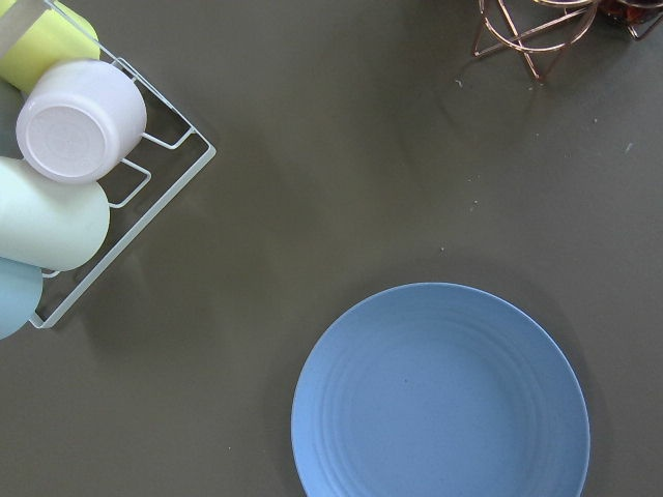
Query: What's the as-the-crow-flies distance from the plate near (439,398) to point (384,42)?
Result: 314 mm
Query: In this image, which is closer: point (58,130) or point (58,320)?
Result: Point (58,130)
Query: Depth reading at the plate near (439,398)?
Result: 396 mm
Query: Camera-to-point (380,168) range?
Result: 423 mm
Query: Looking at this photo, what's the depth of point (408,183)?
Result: 419 mm
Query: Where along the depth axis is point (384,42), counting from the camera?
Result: 435 mm
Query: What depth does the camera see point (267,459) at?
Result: 410 mm
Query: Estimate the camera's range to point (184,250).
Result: 437 mm
